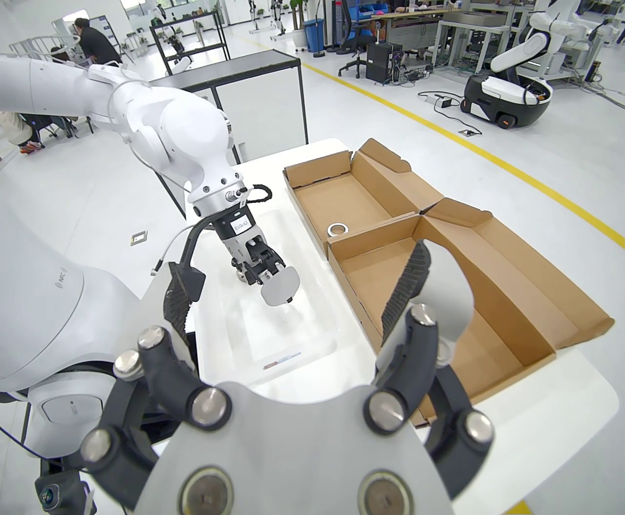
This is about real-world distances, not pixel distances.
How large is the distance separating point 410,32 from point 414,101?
155.5 cm

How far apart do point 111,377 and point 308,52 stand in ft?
19.709

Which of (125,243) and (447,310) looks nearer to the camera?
(447,310)

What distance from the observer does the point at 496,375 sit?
34.1 cm

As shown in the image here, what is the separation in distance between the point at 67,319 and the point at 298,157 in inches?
28.77

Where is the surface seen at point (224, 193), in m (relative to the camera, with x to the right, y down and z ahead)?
(-0.096, -0.066, 0.291)

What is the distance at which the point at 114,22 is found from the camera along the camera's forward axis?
4.004 metres

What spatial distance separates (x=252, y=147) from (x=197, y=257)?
0.743 m

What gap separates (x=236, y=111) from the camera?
39.20 inches

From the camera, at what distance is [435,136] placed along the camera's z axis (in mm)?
2093

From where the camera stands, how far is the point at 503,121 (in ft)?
6.645

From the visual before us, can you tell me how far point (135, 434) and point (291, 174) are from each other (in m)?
0.680

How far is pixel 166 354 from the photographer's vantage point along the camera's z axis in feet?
0.233

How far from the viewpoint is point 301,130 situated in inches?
44.84

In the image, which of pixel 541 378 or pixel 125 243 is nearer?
pixel 541 378

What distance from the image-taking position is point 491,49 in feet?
9.527

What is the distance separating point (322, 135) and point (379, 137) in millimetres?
571

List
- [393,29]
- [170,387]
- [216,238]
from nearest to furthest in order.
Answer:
[170,387] → [216,238] → [393,29]

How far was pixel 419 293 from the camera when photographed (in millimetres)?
80

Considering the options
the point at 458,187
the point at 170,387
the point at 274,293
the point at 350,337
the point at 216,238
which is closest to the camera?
the point at 170,387

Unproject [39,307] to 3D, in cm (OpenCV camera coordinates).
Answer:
(-37.1, 8.7, 31.3)

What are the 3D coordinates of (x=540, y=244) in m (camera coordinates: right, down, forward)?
(1.368, -0.013, 1.245)
